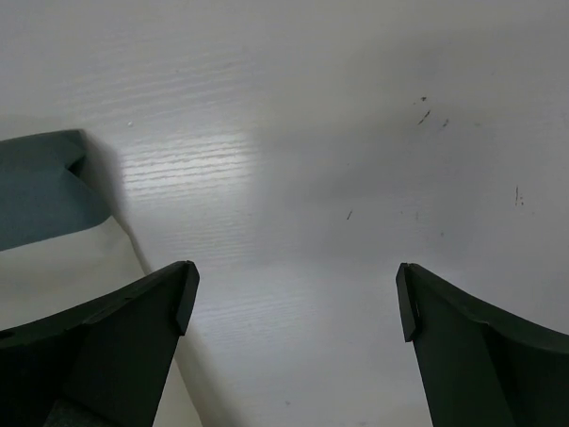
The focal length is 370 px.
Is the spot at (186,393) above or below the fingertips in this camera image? Below
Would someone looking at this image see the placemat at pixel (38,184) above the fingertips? Yes
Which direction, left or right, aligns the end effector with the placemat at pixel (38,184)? Left
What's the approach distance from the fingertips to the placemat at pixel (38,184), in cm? 7.3 centimeters
